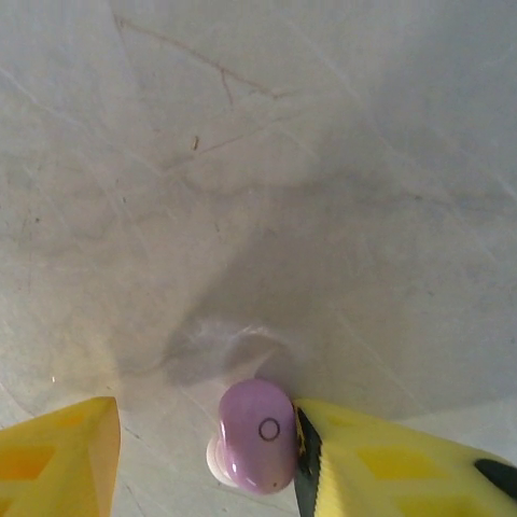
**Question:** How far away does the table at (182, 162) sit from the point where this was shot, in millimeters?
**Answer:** From where the picture was taken, the table at (182, 162) is about 71 millimeters away.

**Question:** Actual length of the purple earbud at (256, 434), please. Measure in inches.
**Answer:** In real life, the purple earbud at (256, 434) is about 0.9 inches long.

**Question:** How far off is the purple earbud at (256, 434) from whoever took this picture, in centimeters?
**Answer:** In this image, the depth of the purple earbud at (256, 434) is roughly 8.5 centimeters.

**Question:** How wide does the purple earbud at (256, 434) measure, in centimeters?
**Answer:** The width of the purple earbud at (256, 434) is 1.6 centimeters.

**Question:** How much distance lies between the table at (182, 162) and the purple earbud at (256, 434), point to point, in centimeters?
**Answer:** The vector from the table at (182, 162) to the purple earbud at (256, 434) has a length of 5.5 centimeters.

